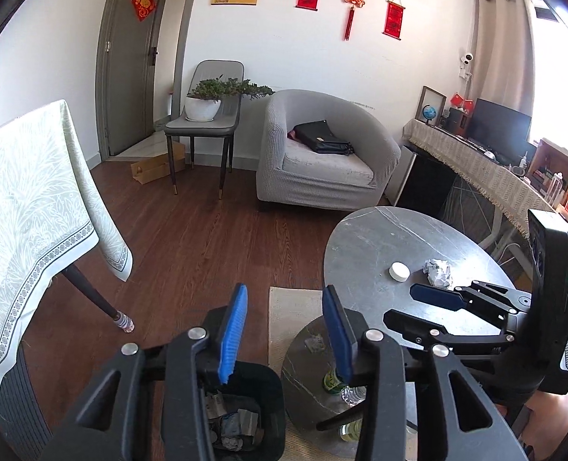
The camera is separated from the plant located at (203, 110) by 114 cm.
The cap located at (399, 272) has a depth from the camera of 30 cm.
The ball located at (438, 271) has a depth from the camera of 28 cm.
